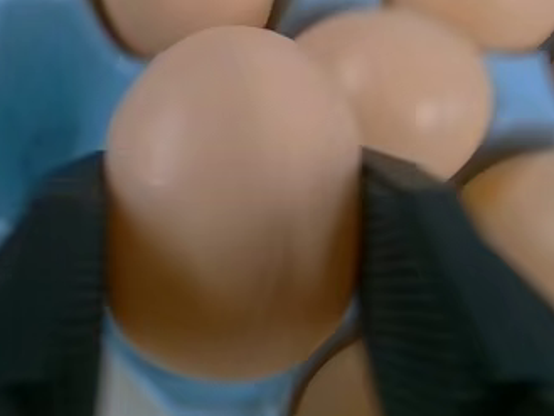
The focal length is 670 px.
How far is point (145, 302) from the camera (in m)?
0.083
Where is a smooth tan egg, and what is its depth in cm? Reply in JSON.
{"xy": [231, 142], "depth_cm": 8.0}
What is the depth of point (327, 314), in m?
0.086
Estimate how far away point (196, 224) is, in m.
0.079
